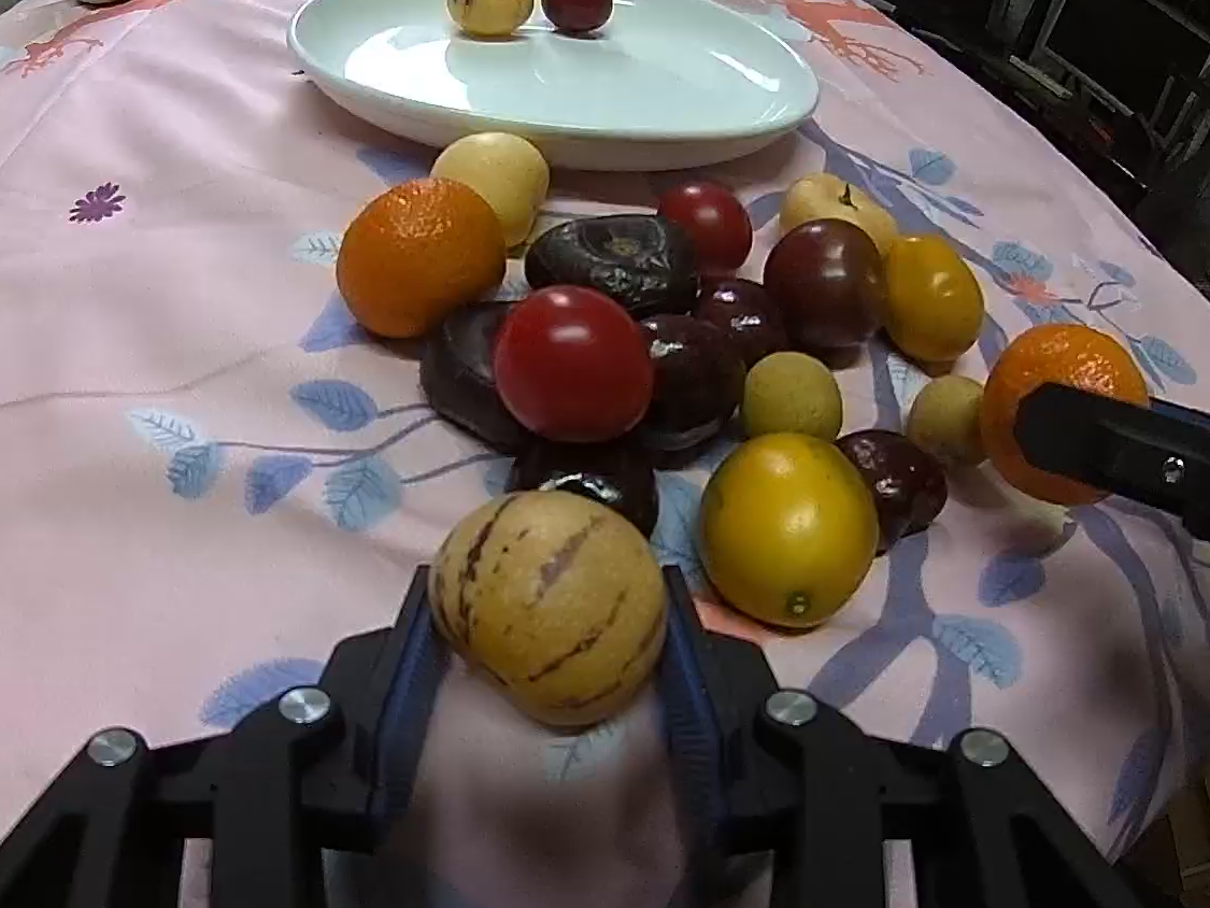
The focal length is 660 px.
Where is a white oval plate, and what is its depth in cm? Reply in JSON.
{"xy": [652, 135], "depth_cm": 20.5}
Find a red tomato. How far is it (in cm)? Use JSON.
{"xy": [571, 366], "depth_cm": 12.1}
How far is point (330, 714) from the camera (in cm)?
7.5
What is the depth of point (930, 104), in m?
0.366
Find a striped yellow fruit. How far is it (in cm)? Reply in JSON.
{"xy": [546, 581], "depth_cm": 9.3}
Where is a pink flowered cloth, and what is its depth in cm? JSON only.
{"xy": [9, 377], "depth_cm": 15.1}
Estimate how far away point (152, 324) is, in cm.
17.0
